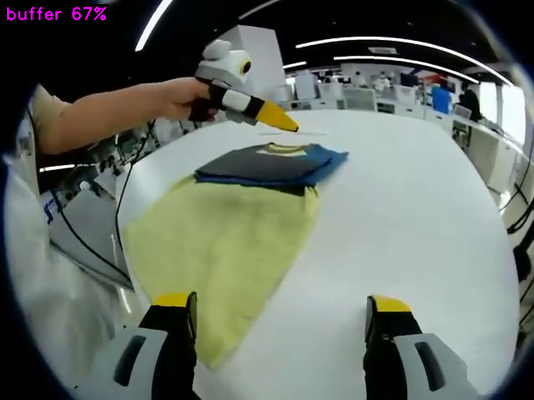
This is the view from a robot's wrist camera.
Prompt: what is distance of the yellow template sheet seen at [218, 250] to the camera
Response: 18.6 centimetres

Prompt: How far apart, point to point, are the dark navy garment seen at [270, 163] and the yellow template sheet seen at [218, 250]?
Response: 20.8 centimetres

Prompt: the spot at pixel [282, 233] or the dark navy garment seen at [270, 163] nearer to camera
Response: the spot at pixel [282, 233]

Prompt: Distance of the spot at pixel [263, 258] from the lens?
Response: 16.6 centimetres

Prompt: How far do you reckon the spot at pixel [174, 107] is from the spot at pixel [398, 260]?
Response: 31.6 centimetres

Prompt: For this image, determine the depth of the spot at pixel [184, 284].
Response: 15.4 centimetres

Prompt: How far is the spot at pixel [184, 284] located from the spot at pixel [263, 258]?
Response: 8.9 centimetres

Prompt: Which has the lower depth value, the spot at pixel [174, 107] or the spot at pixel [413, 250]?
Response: the spot at pixel [413, 250]

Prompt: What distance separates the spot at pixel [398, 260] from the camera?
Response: 12.8 centimetres

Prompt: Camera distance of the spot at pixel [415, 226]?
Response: 15.1 centimetres

